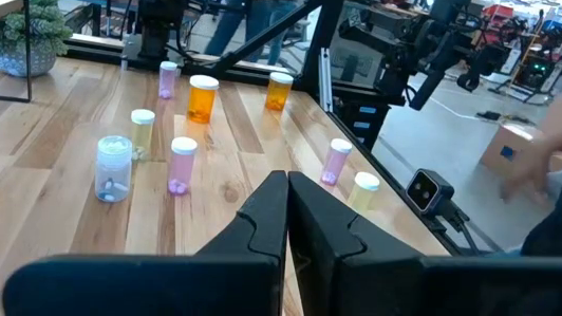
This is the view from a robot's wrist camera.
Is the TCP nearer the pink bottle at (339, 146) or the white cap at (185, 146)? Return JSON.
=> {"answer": "white cap"}
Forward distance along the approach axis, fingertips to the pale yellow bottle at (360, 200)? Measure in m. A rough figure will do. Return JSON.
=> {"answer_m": 0.25}
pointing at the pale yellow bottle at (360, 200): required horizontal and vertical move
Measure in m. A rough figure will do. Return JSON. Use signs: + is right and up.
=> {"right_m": 0.11, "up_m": -0.16}
